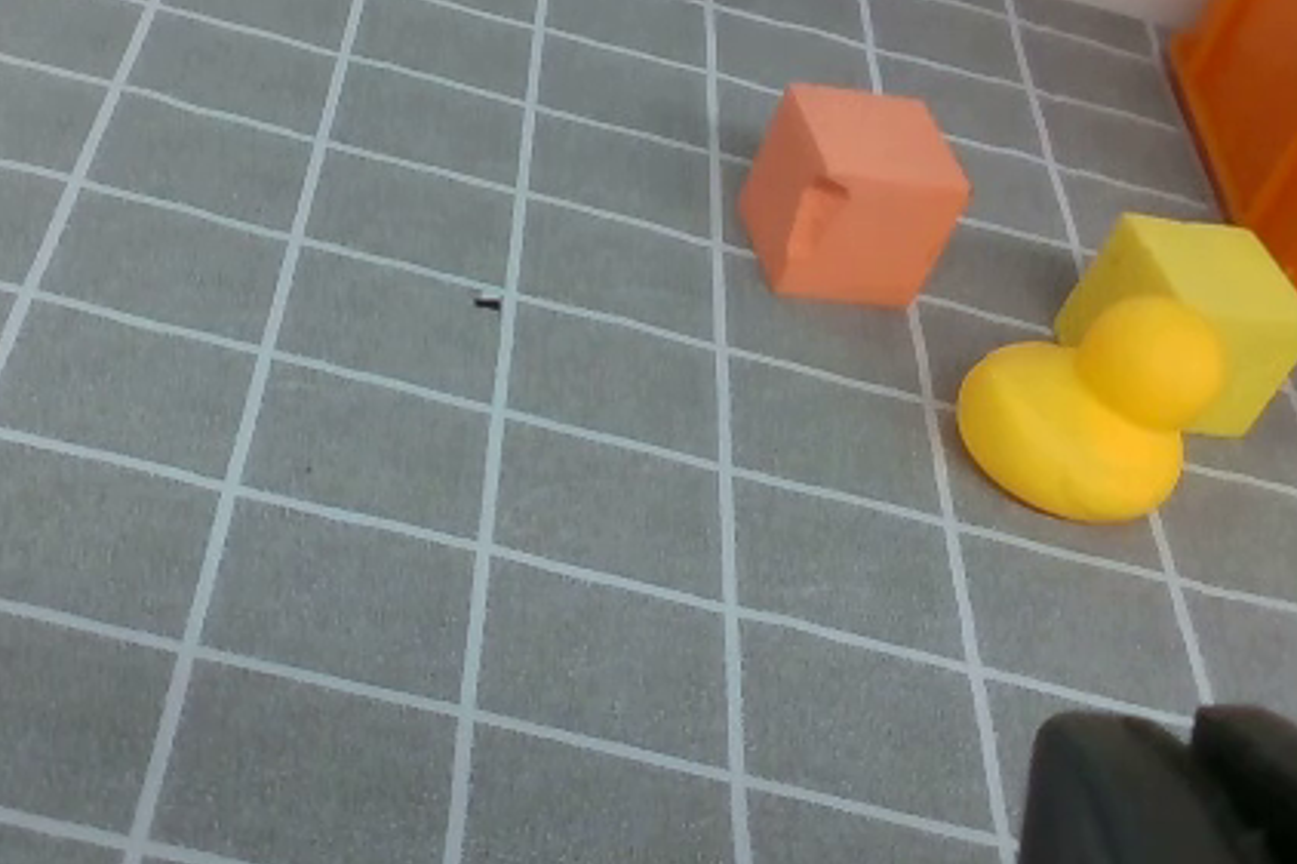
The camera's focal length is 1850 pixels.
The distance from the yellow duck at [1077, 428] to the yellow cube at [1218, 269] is 2.1 in.
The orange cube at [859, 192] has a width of 2.2 in.
